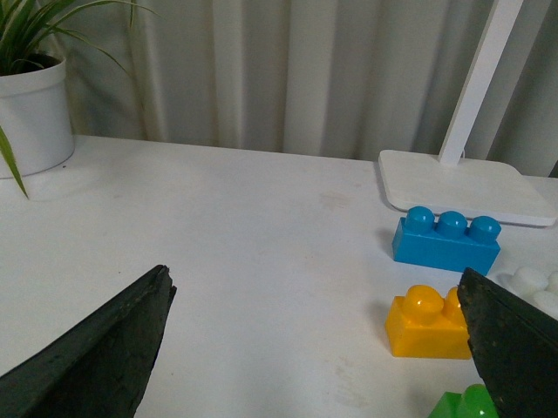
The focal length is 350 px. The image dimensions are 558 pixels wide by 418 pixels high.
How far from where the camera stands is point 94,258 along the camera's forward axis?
1.217ft

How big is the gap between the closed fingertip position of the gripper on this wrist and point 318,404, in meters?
0.192

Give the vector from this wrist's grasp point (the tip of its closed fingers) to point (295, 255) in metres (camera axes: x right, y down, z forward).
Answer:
(0.008, 0.028, 0.289)

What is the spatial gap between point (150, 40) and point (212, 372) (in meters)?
0.533

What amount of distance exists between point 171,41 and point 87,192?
293mm

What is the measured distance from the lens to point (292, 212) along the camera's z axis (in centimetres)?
46.5

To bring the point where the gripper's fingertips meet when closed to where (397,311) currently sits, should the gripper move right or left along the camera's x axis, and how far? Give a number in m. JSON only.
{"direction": "right", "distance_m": 0.086}

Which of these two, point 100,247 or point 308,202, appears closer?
point 100,247

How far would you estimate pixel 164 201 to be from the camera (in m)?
0.472

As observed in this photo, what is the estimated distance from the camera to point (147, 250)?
0.386 meters

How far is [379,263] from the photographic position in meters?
0.385

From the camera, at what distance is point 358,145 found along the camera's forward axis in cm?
68.0

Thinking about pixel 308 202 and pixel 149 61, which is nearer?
pixel 308 202

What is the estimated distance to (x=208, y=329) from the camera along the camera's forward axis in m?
0.301

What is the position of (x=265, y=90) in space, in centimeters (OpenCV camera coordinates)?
(-2.4, -22.7, 63.6)

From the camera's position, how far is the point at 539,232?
456 mm

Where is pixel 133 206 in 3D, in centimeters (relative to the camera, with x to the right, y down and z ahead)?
(-19.1, -1.0, 45.8)

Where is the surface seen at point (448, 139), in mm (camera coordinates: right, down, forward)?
(270, -118, 549)

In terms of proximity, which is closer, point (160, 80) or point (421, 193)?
point (421, 193)

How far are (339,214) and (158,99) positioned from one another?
398 millimetres

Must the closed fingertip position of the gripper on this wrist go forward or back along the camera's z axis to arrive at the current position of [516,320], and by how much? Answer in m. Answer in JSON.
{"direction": "back", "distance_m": 0.025}

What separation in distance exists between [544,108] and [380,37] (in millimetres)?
302

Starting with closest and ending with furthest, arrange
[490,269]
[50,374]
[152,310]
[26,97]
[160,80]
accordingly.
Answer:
[50,374], [152,310], [490,269], [26,97], [160,80]

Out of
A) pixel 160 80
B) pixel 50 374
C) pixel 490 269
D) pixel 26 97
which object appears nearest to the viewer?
pixel 50 374

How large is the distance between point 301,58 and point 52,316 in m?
0.504

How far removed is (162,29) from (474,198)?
553 mm

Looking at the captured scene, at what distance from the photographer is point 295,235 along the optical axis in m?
0.422
